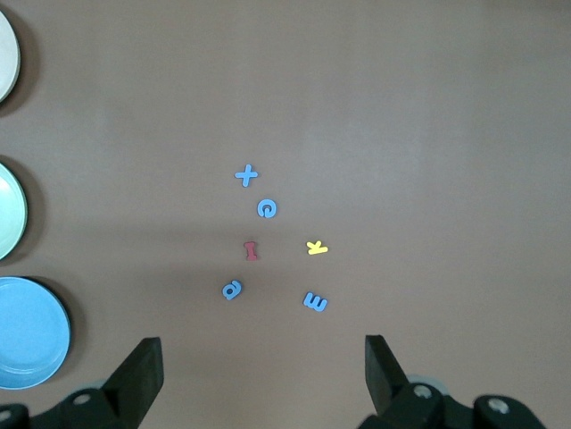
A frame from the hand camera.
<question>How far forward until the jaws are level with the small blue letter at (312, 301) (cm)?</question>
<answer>41.7 centimeters</answer>
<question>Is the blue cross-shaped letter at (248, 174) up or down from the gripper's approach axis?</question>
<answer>up</answer>
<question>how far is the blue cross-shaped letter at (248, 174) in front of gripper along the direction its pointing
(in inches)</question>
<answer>17.0 inches</answer>
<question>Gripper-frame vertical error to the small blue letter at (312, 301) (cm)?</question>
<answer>down by 13.6 centimeters</answer>
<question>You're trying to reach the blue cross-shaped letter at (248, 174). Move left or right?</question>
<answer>left</answer>
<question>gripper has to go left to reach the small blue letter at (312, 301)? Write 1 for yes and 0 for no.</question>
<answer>0</answer>
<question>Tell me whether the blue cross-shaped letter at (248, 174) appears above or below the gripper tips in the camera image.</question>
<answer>above</answer>
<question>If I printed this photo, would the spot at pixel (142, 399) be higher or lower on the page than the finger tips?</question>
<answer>lower</answer>
